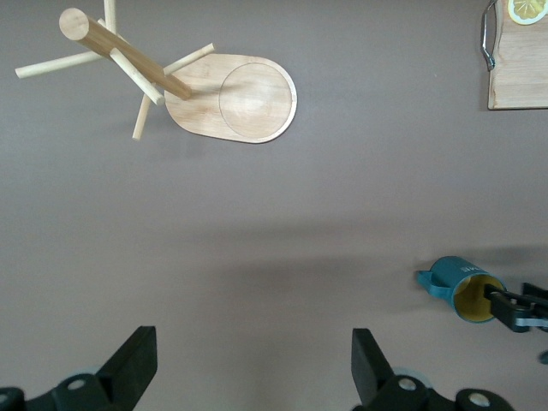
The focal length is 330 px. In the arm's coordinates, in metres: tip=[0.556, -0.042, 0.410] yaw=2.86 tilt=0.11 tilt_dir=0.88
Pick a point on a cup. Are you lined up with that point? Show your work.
Cup: pixel (454, 280)
Going straight down, the gripper lands at: (281, 200)
Offset right in the picture ≈ 0.262 m
Offset up in the picture ≈ -0.111 m
Picture right, in the arm's axes = (cos(yaw), sin(yaw)) = (cos(2.86), sin(2.86)) = (-0.961, 0.278)
Picture up, in the arm's axes = (-sin(yaw), cos(yaw)) = (-0.278, -0.961)
Move = offset right × picture right + offset up × picture up = 0.262 × (-0.961, 0.278) + (-0.111) × (-0.278, -0.961) = (-0.221, 0.180) m
Goal = tip + move = (0.556, -0.042) + (-0.221, 0.180) = (0.335, 0.138) m
Length of the move = √((-0.221)² + 0.180²) = 0.285 m
Lined up (within 0.02 m)? 0.285 ≥ 0.02, so no
